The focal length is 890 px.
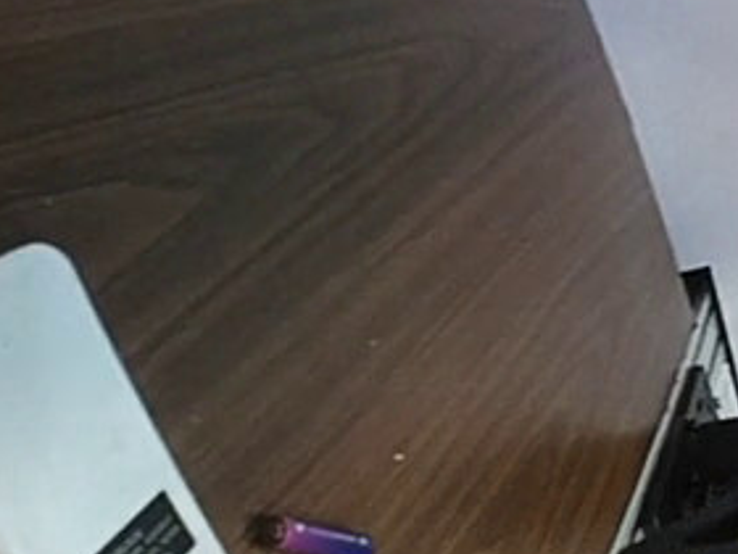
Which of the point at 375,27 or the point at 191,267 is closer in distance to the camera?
the point at 191,267

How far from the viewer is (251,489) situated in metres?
0.253

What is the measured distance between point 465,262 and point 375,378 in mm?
94

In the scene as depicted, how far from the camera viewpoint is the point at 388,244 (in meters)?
0.341

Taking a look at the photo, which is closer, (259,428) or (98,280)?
(98,280)

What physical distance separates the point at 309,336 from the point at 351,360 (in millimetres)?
23

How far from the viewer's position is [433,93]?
0.398 metres

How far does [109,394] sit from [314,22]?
0.609ft

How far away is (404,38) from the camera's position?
0.386m

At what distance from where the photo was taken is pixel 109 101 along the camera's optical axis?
9.27 inches

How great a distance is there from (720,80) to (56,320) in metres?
0.627

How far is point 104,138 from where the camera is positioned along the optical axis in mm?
232

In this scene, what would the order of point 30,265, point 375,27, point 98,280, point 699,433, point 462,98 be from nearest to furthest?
point 30,265
point 98,280
point 375,27
point 462,98
point 699,433

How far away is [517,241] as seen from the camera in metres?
0.438

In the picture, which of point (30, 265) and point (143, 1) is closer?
point (30, 265)

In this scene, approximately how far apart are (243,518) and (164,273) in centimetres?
7.4

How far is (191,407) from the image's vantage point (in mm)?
241

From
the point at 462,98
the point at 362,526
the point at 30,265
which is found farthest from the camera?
the point at 462,98

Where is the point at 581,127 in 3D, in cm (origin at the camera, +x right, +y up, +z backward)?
(13.9, 9.6, -56.2)

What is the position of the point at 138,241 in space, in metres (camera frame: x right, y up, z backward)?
(-0.063, 0.009, -0.236)

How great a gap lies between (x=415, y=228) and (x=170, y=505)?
18.5 centimetres

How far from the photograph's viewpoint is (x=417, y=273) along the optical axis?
1.155 ft

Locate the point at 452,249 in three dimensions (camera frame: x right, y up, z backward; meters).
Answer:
(0.036, 0.012, -0.382)
